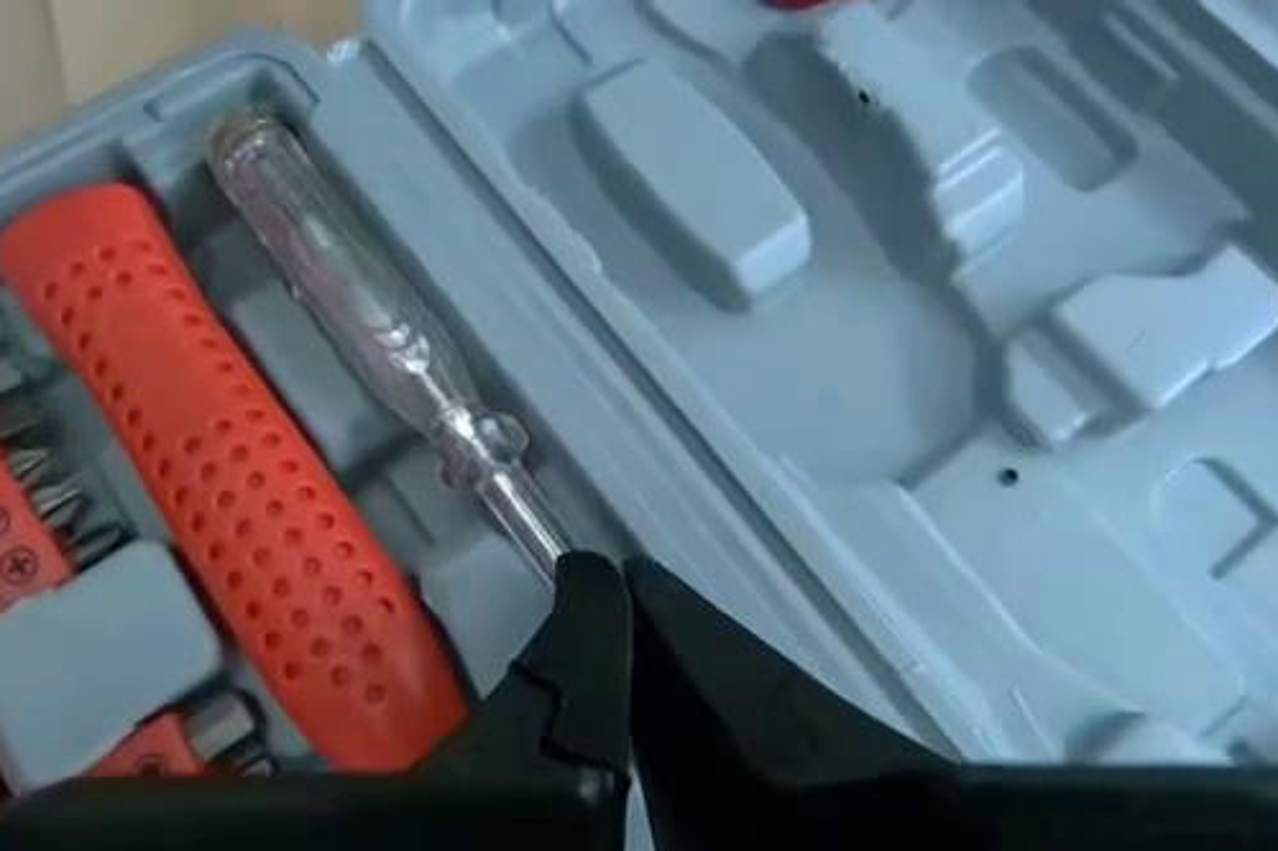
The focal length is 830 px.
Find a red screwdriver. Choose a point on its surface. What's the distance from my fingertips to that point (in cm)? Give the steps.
Where the fingertips would meet: pixel (632, 601), depth ≈ 10.9 cm
Red screwdriver: pixel (221, 474), depth ≈ 11.3 cm
Ahead = object depth - fingertip depth = 11.3 - 10.9 = 0.4 cm
Right of the fingertips ≈ -5.6 cm
Down from the fingertips ≈ -1.7 cm
Straight-line distance = sqrt(ahead^2 + right^2 + down^2) = sqrt(0.4^2 + (-5.6)^2 + (-1.7)^2) = 5.9 cm
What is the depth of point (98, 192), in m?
0.128
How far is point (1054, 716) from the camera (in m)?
0.125
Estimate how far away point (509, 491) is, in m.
0.117
